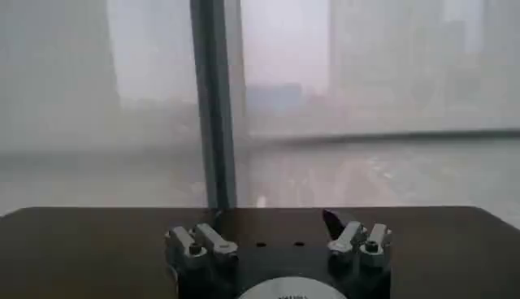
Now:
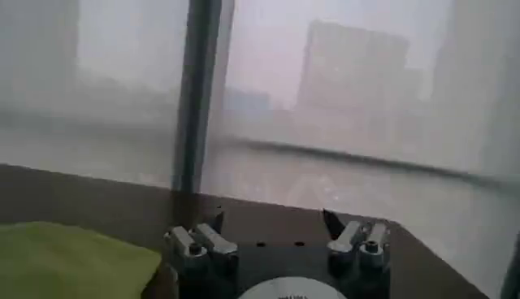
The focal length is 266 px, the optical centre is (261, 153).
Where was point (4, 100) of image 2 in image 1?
[39, 143]
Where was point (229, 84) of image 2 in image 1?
[250, 81]
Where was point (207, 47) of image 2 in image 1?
[217, 46]
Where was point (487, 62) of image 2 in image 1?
out of view
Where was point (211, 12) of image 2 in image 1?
[214, 8]
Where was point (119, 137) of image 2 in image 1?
[147, 160]
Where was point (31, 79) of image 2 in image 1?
[57, 118]
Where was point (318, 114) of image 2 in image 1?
[354, 94]
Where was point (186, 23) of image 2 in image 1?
[191, 27]
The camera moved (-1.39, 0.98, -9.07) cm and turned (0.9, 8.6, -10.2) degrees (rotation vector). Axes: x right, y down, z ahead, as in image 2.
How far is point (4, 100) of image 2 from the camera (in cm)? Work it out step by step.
Same point in image 1: (39, 143)
Lens distortion: small
Corrected for the turn = (39, 143) rotated by (-0.9, -8.6, 10.2) degrees = (-32, 97)
Shift in x = -32 - 4 = -36 px
Pixels from centre = -32 - 261 = -293 px
Depth = (focal length * move right - pixels from centre * move ahead) / shift = (266 * (-1.39) - (-293) * (-9.07)) / (-36) = (-369.74 - 2657.51) / (-36) = -3027.25 / (-36) = 84.1 cm
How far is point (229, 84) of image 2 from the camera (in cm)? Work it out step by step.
Same point in image 1: (250, 81)
Lens distortion: small
Corrected for the turn = (250, 81) rotated by (-0.9, -8.6, 10.2) degrees = (223, 80)
Shift in x = 223 - 229 = -6 px, too small to triangulate
Estimated depth: about 88.1 cm
